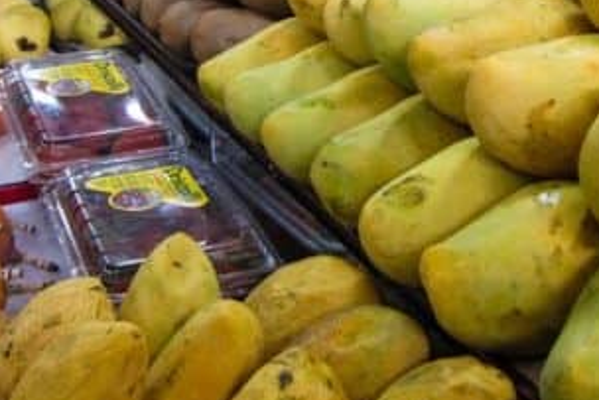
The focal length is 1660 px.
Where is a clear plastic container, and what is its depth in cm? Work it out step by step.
Position in the image: (154, 213)
Edges: (44, 196), (270, 245)
Size in the image = sqrt((270 - 44)^2 + (245 - 196)^2) = 231 px
True size: about 16.9 cm
Distance = focal length * true size / size in the image = 1660 * 16.9 / 231 = 121.4 cm
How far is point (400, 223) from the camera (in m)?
0.91
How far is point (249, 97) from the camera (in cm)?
107.3
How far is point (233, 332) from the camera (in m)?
0.89
